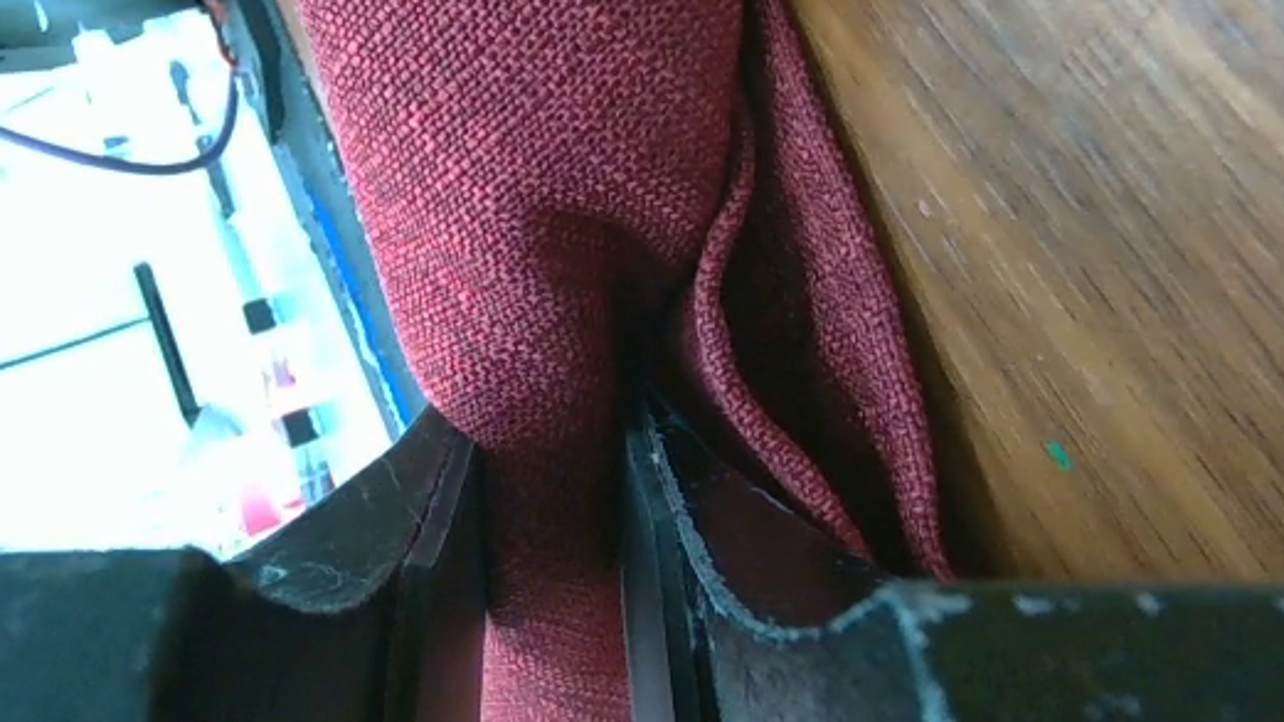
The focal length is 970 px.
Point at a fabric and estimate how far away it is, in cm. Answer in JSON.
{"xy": [587, 144], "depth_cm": 9.4}
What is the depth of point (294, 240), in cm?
51.6
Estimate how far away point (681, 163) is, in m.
0.098
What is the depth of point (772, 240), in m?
0.105
